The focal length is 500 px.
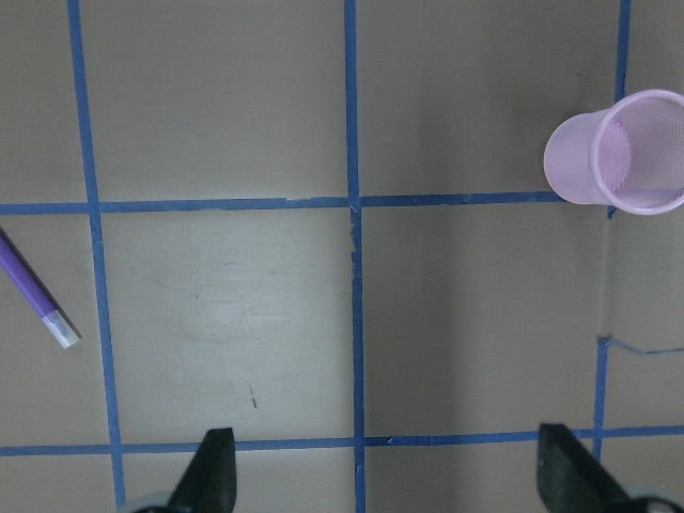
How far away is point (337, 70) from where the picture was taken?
0.441m

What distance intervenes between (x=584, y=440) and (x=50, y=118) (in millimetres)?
595

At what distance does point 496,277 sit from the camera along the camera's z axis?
1.550 feet

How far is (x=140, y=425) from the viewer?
48.8cm

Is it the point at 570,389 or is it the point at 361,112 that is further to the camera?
the point at 570,389

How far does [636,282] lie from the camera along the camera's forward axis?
18.71 inches

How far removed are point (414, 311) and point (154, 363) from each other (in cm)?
25.6

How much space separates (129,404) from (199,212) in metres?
0.203

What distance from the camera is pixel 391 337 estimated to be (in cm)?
48.0

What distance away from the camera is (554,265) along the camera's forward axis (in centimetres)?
47.1

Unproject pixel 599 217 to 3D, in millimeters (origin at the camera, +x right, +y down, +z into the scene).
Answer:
(238, -38, 464)

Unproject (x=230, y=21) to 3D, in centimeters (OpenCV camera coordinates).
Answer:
(-10.0, -20.7, 43.3)

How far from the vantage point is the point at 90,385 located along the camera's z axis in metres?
0.481

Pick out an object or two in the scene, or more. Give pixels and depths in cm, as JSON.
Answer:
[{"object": "purple pen", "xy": [37, 291], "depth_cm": 46.1}, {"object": "cup", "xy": [619, 159], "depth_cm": 44.9}]

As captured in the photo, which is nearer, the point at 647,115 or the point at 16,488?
the point at 647,115

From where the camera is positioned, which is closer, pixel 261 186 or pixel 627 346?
pixel 261 186

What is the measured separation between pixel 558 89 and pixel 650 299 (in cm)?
22.1

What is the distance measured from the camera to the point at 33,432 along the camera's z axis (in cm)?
48.7
